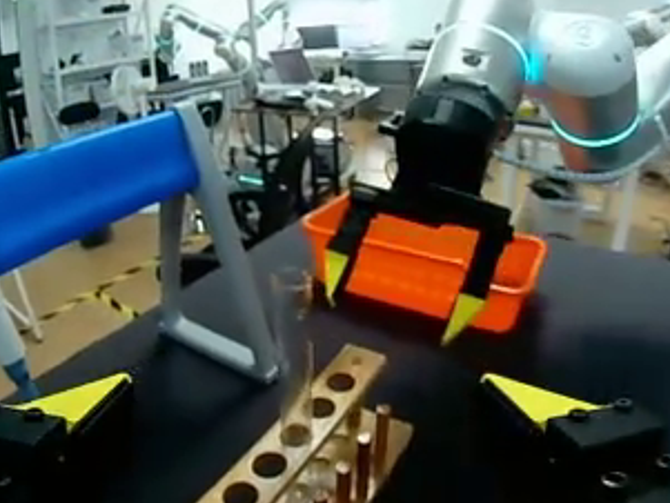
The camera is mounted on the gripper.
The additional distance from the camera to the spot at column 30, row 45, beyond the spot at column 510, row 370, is three hundred twenty-one centimetres.
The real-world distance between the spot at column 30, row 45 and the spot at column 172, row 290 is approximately four hundred seventy-four centimetres.
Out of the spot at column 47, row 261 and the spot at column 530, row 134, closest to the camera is the spot at column 530, row 134.
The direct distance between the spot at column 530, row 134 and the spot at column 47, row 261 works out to two hundred fifty-one centimetres.
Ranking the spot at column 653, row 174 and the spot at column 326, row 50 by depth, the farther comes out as the spot at column 326, row 50.
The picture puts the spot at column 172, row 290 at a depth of fifty-one centimetres.
